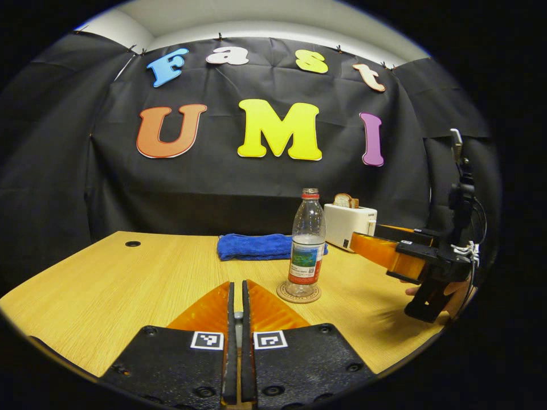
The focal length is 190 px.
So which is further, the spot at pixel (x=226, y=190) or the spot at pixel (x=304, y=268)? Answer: spot at pixel (x=226, y=190)
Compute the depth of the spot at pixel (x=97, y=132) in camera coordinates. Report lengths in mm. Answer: 472
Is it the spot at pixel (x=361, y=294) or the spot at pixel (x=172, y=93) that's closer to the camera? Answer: spot at pixel (x=361, y=294)
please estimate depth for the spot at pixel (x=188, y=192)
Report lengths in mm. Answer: 627
